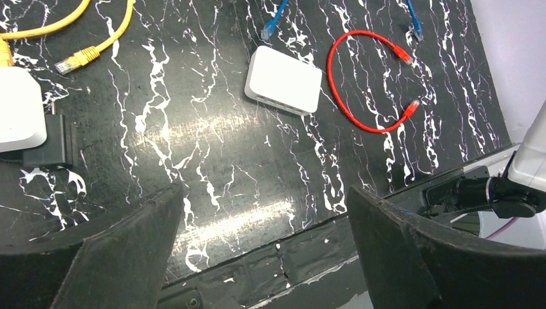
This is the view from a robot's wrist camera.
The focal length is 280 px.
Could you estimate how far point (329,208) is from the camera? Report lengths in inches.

About 16.1 in.

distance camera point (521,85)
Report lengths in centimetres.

About 63.5 cm from the camera.

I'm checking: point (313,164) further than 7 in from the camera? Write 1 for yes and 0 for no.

1

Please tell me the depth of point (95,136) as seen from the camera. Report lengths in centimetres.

I'd say 29.9 cm.

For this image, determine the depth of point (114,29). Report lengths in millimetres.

It's 319 mm away.

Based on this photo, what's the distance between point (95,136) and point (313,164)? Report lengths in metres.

I'd say 0.277 m.

